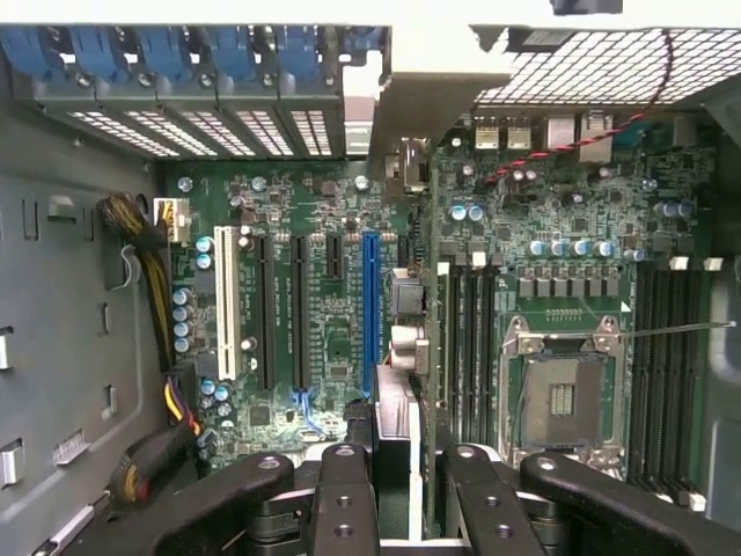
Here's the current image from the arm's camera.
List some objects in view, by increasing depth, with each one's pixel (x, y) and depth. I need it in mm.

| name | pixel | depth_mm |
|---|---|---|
| blue plastic clip | [98, 51] | 136 |
| blue plastic clip | [31, 51] | 137 |
| blue plastic clip | [230, 48] | 137 |
| blue plastic clip | [296, 46] | 137 |
| blue plastic clip | [166, 52] | 138 |
| red wire | [668, 43] | 145 |
| black cable bundle | [119, 214] | 191 |
| white expansion slot | [226, 247] | 250 |
| black memory slot | [334, 242] | 255 |
| black memory slot | [299, 244] | 257 |
| blue expansion slot | [371, 255] | 260 |
| black memory slot | [265, 292] | 262 |
| green motherboard | [529, 286] | 263 |
| black memory slot | [489, 285] | 264 |
| black memory slot | [471, 286] | 264 |
| black memory slot | [453, 339] | 268 |
| black memory slot | [677, 293] | 269 |
| black memory slot | [659, 343] | 272 |
| black memory slot | [692, 370] | 274 |
| black memory slot | [636, 467] | 277 |

